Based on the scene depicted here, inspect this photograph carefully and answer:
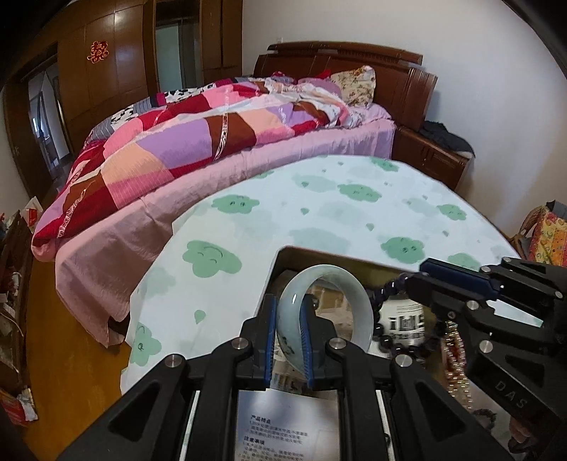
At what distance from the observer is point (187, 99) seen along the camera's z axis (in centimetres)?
79.6

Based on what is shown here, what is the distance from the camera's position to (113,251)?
511mm

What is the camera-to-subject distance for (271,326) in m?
0.092

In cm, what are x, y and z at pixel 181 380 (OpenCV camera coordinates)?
(-3.6, 4.6, 5.8)

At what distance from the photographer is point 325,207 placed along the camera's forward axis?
0.297 m

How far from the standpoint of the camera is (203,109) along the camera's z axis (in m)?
0.800

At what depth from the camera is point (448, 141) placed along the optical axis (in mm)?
1023

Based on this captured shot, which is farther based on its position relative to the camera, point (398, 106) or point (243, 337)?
point (398, 106)

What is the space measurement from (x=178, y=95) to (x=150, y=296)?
6.316 ft

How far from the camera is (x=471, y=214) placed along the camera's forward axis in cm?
30.4

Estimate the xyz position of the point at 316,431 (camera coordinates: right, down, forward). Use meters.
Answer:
(0.023, 0.140, 0.118)

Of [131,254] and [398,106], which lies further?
[398,106]

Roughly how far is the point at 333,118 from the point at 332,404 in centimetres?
116.9

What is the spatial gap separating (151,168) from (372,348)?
708 mm

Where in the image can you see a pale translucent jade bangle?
[326, 304]

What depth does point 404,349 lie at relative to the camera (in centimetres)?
15.5

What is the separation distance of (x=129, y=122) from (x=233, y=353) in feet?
3.433

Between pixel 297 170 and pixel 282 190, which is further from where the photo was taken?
pixel 297 170
